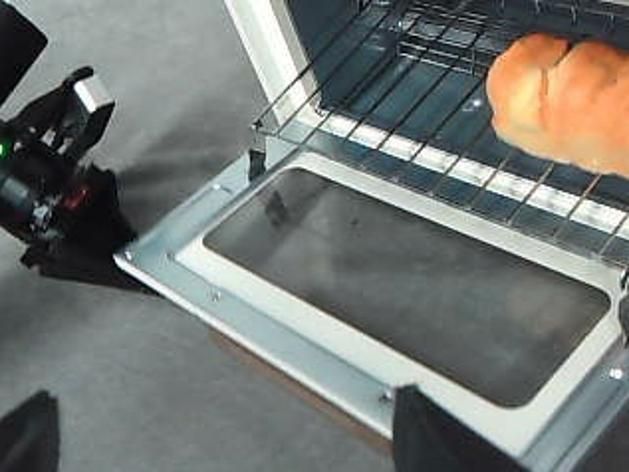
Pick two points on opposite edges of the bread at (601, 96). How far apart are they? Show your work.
Actual size ~ 5.8 cm
Edges: (583, 167), (614, 48)
Size in the image = sqrt((614 - 583)**2 + (167 - 48)**2) = 123 px
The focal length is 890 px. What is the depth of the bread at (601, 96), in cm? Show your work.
Depth = focal length * actual size / size in the image = 890 * 5.8 / 123 = 42.0 cm
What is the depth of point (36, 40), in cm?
55.7
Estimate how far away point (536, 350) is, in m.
0.480
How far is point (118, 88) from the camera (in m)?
0.787
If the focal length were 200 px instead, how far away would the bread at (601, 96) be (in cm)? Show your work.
Depth = focal length * actual size / size in the image = 200 * 5.8 / 123 = 9.4 cm
